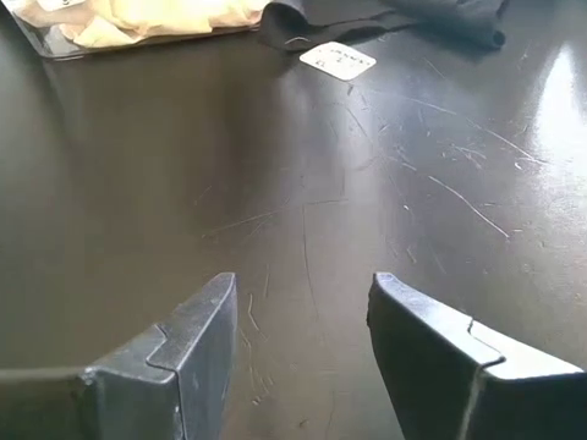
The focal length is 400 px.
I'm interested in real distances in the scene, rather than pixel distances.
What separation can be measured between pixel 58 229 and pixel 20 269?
2.8cm

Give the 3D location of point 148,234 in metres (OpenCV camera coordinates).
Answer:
(-0.076, 0.007, 0.202)

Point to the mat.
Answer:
[459,17]

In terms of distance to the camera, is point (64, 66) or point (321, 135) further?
point (64, 66)

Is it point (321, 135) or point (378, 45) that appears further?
point (378, 45)

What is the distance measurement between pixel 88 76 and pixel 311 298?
26.7 centimetres

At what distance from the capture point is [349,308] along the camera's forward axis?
0.171 meters

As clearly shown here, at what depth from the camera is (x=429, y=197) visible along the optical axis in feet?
0.689

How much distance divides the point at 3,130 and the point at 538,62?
1.253 ft

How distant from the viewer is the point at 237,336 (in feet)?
0.540

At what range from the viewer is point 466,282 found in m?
0.178

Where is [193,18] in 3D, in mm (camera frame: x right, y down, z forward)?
(-81, -162, 315)

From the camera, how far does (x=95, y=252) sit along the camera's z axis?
0.641 ft

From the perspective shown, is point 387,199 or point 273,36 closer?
point 387,199

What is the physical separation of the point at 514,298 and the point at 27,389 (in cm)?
18.1

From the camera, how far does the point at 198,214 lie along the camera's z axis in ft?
0.685

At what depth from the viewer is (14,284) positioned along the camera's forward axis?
18.5 cm

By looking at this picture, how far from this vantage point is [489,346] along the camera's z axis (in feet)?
0.219
